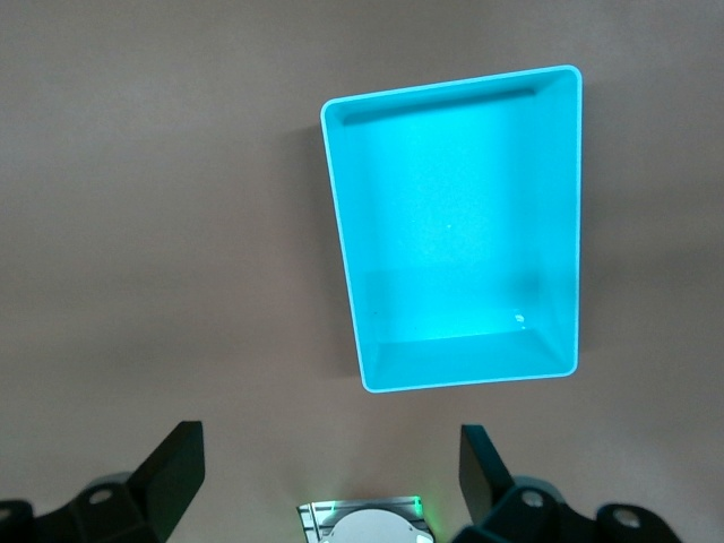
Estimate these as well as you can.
Q: Distance of the bin at (x=453, y=226) from the lens? Round it.
A: The range from the camera to the bin at (x=453, y=226) is 21in.
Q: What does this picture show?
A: An empty, bright blue rectangular tray sits on a plain grey-brown surface, with black gripper fingers and part of a white and silver object at the bottom edge.
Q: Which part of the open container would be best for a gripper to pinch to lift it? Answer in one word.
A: Rim
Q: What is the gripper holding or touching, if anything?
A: Nothing that can be seen
